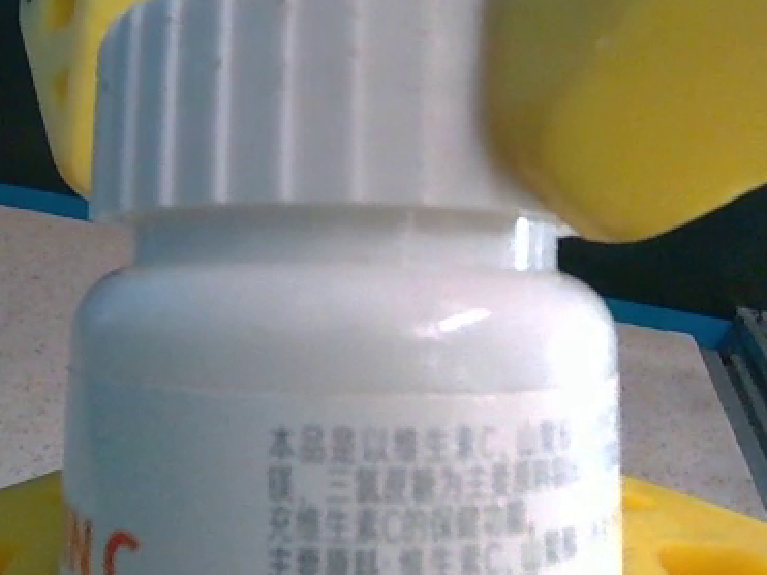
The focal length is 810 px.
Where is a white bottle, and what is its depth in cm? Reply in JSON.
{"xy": [340, 468], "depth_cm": 4.7}
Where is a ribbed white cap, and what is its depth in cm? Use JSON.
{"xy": [294, 85], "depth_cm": 4.9}
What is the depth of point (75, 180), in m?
0.099
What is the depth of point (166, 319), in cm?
5.0
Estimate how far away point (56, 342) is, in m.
0.506
